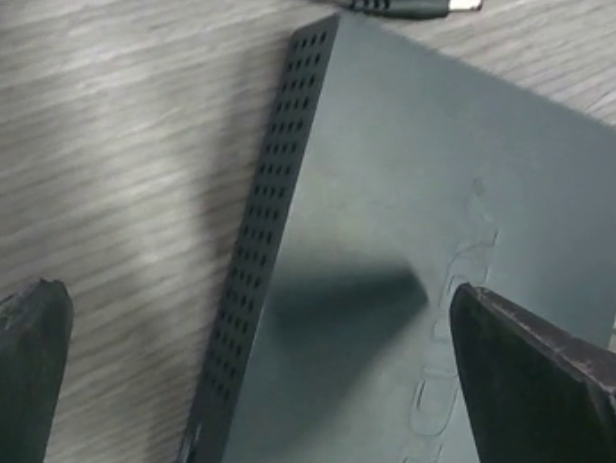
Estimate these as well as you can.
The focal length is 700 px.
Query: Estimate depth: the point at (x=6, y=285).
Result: 14.6 cm
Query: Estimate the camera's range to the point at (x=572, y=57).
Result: 20.4 cm
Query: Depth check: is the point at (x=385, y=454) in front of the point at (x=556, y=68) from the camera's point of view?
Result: yes
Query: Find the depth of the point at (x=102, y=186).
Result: 15.2 cm
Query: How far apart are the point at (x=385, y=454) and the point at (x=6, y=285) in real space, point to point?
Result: 9.2 cm
